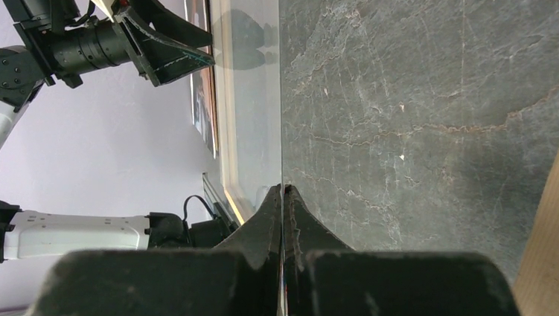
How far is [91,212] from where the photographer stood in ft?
2.759

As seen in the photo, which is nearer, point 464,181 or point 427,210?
point 464,181

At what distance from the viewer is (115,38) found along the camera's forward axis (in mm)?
383

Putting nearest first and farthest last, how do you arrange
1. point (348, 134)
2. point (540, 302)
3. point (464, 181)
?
point (540, 302), point (464, 181), point (348, 134)

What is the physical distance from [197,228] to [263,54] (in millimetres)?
394

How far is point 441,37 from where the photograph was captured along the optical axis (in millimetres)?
126

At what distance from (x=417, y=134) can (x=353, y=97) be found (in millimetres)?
53

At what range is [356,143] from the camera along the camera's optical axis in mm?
190

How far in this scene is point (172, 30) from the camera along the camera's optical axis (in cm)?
46.0

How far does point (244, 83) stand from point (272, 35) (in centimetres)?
11.5

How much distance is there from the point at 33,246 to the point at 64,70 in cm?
27.8

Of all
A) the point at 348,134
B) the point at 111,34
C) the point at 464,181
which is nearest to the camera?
the point at 464,181

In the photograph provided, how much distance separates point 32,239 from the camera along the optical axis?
1.603ft

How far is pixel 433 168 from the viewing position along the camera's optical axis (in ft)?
0.454

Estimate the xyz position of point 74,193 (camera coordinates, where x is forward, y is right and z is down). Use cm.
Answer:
(81.6, -51.5, 9.0)

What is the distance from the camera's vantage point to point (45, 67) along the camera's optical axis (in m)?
0.392

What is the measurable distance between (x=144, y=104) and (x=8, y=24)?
309 millimetres

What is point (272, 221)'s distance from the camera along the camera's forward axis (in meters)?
0.098

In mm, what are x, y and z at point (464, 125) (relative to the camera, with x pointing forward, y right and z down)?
(121, 71, -13)

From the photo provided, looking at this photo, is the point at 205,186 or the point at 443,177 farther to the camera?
the point at 205,186

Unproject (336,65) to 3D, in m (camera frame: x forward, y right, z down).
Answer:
(0.201, 0.036, -0.058)

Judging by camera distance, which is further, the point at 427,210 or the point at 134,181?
the point at 134,181

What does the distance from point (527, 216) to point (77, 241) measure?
23.15 inches
